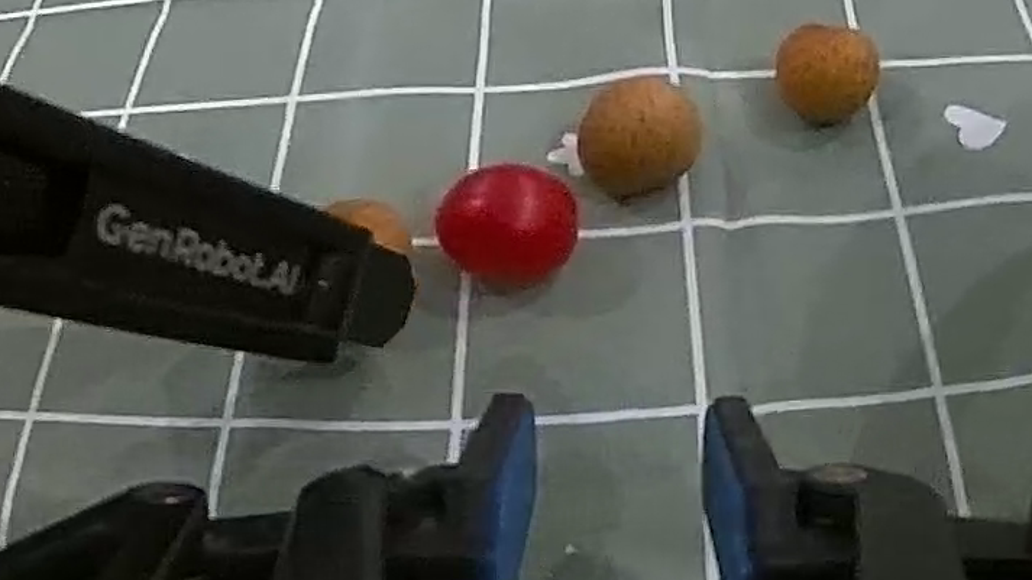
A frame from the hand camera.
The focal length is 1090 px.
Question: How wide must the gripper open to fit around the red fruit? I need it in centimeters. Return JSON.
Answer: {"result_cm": 3.0}

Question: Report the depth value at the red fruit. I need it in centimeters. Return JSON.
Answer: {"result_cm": 22.0}

